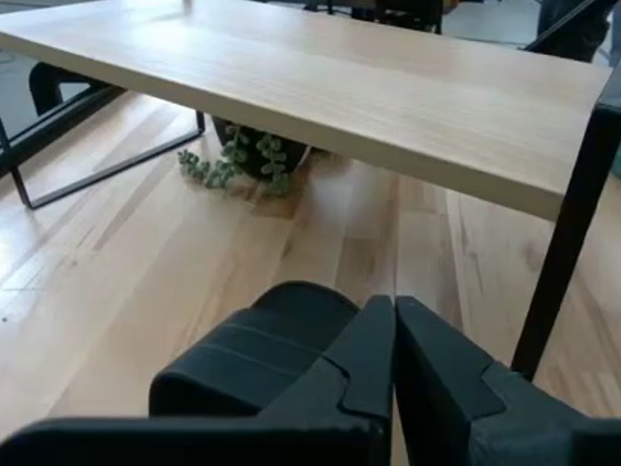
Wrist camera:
farthest of point 448,210 and point 273,434: point 448,210
depth of point 146,121: 59.2 cm
closer to viewer point 3,401 vs point 54,92: point 3,401
closer: point 592,9 or point 19,347: point 19,347
true distance point 273,434 to point 146,121: 60.5 cm
